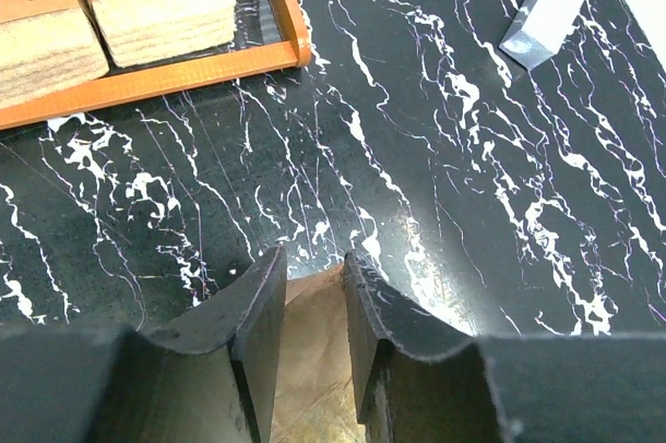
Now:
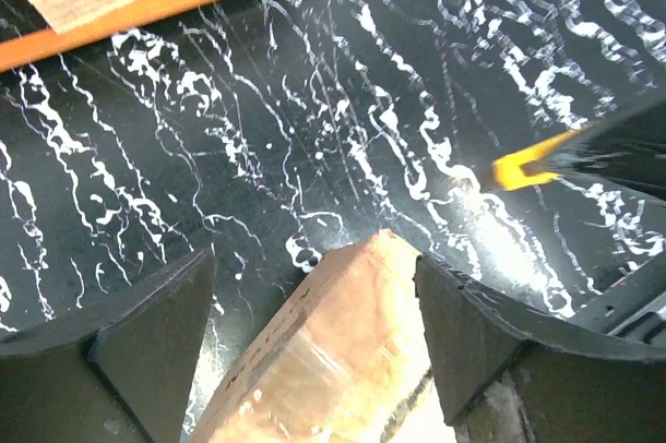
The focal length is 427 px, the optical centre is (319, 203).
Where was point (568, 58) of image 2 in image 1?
[555, 191]
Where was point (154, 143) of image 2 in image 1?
[90, 259]
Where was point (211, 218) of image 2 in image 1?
hidden
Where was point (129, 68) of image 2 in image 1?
[66, 159]
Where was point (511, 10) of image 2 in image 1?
[504, 133]
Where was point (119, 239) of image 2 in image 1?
hidden
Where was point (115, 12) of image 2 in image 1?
[54, 95]
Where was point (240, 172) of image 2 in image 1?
[196, 302]
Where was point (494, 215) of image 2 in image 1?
hidden
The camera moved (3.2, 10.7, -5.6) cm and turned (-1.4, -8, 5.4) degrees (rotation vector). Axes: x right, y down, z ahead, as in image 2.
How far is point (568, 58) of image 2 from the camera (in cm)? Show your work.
In image 1: (555, 191)
Lens distortion: small
Without the rotation = (555, 191) rotated by (1.4, 8, -5.4) degrees = (637, 152)
Disparity in y = 152 - 58 = 94 px
Pixels from centre = 152 - 203 = -51 px
Depth = (focal length · move down - pixels from centre · move ahead) / disparity = (427 · 10.7 - (-51) · (-5.6)) / 94 = (4568.9 - 285.6) / 94 = 4283.3 / 94 = 45.6 cm
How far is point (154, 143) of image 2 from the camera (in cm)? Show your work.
In image 1: (90, 259)
Lens distortion: small
Without the rotation = (90, 259) rotated by (1.4, 8, -5.4) degrees = (168, 263)
Disparity in y = 263 - 143 = 120 px
Pixels from centre = 263 - 203 = 60 px
Depth = (focal length · move down - pixels from centre · move ahead) / disparity = (427 · 10.7 - 60 · (-5.6)) / 120 = (4568.9 - (-336)) / 120 = 4904.9 / 120 = 40.9 cm
